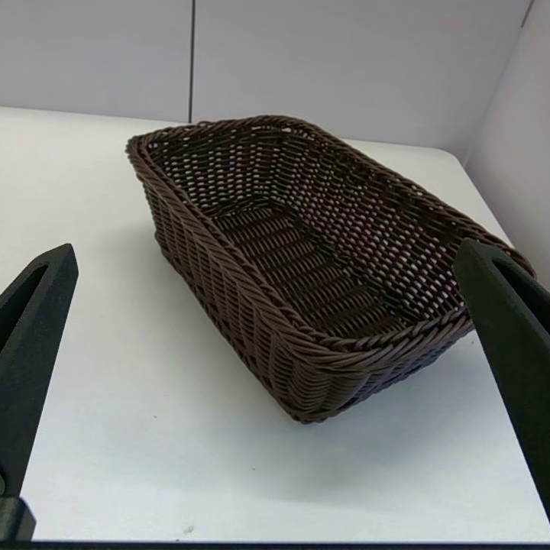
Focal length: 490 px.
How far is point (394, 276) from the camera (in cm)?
40.5
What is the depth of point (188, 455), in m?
0.301
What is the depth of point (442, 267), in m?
0.372
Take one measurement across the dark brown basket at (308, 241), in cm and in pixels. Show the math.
Physical span ≈ 19.4 cm
Edges: (207, 313), (382, 165)
Span in pixels = sqrt((382 - 207)^2 + (313 - 165)^2) = 229 px
